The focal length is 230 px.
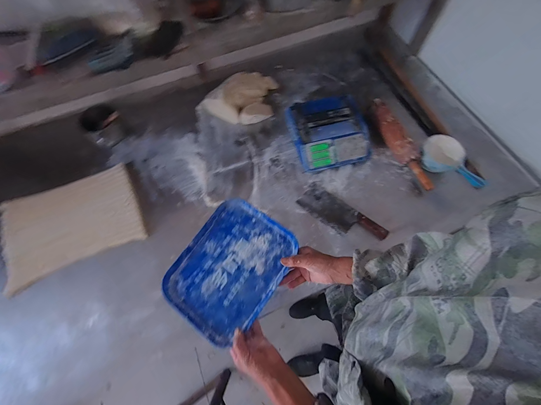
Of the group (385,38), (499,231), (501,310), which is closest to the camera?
(501,310)

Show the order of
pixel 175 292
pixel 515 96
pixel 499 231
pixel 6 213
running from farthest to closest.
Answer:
pixel 6 213, pixel 515 96, pixel 175 292, pixel 499 231

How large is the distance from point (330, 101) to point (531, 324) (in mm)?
855

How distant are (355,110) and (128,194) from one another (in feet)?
2.869

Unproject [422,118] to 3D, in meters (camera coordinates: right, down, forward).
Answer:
(0.598, -0.331, 0.921)

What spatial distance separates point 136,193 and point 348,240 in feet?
2.535

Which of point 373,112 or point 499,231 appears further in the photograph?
point 373,112

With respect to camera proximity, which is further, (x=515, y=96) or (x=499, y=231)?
(x=515, y=96)

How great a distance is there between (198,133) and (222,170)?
0.218 metres

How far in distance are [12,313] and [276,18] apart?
4.008 feet

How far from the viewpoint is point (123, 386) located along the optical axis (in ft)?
4.332

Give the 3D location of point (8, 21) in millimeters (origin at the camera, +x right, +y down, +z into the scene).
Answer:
(-779, -540, 699)

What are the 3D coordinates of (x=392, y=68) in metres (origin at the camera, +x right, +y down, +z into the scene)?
(0.513, -0.567, 0.988)

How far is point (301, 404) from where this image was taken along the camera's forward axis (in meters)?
0.427

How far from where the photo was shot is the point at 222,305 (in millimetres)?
533

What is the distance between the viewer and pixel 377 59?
1001 mm

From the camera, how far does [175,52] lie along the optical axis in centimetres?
73.6

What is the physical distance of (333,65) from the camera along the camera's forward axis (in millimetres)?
1039

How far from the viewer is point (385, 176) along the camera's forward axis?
0.864m

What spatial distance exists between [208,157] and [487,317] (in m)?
0.883

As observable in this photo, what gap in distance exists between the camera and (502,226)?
0.231m

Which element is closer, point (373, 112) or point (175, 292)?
point (175, 292)

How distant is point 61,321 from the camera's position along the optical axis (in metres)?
0.719
